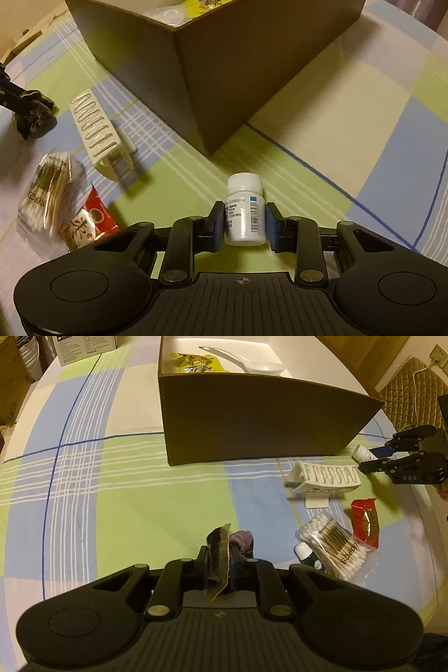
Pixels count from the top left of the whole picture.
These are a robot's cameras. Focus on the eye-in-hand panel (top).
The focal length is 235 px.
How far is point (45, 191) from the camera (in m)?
0.142
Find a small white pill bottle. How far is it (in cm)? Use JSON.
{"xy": [245, 211], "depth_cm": 12.8}
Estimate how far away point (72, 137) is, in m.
0.200
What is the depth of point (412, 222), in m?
0.159
